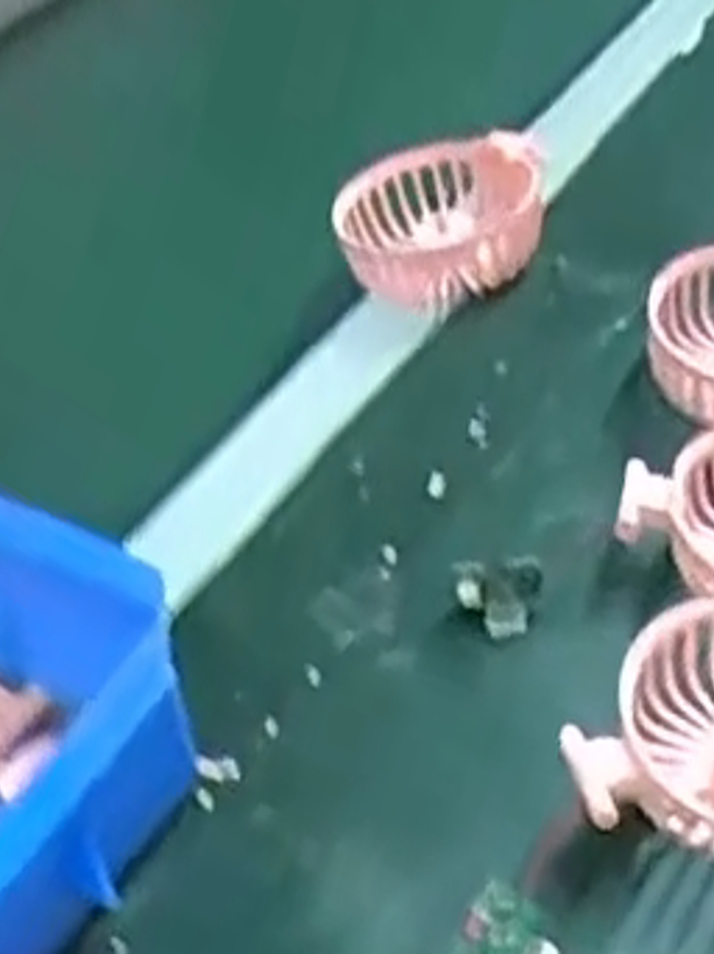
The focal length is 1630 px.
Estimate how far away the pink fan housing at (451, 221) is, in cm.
71.8
